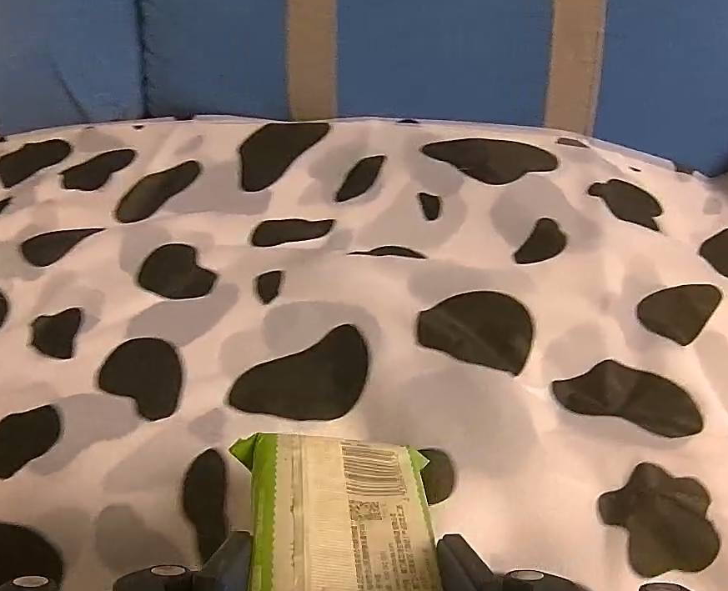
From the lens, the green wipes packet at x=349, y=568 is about 12cm away.
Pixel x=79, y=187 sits 51cm from the camera.
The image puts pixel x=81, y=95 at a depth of 57cm.
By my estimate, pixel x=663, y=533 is 25cm from the camera.
